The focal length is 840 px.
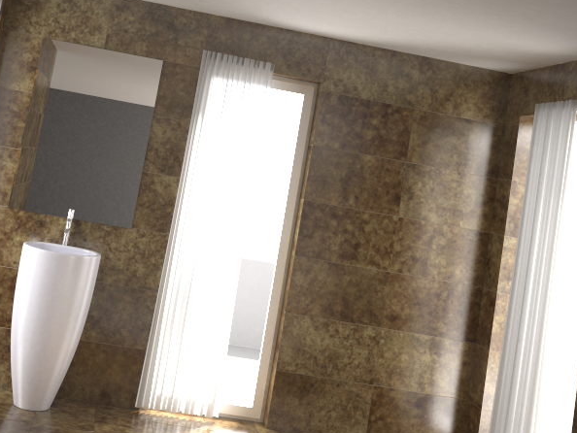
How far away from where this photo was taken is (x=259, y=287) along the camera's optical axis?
8094 mm

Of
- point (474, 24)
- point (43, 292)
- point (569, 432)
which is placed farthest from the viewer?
point (569, 432)

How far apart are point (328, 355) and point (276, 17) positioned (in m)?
2.16

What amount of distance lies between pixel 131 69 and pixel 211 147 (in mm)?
706

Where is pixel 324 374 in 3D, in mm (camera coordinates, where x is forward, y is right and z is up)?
(5584, 219, -970)

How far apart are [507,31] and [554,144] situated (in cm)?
86

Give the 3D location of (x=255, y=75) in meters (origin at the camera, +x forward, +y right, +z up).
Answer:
(5.35, -0.21, 0.91)

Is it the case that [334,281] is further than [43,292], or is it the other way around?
[334,281]

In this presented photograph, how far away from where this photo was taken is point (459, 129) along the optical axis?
5663 mm

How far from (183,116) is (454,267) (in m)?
2.02

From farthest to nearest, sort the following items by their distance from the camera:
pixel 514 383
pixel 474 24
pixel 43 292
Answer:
pixel 514 383, pixel 43 292, pixel 474 24

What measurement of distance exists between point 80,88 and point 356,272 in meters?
2.11

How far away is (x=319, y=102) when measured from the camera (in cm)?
547

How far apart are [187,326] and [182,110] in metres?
1.34

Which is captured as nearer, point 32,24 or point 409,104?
point 32,24

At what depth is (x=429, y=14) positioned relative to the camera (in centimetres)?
433

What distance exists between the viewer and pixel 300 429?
558cm

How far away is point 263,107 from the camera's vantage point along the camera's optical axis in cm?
538

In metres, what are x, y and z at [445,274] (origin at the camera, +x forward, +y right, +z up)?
(5.70, 1.01, -0.35)

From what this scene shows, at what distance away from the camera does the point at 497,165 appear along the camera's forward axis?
5.73 m

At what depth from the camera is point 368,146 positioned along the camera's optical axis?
5.54 m

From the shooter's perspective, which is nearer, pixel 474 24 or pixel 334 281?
pixel 474 24

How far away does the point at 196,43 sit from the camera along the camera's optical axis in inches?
207
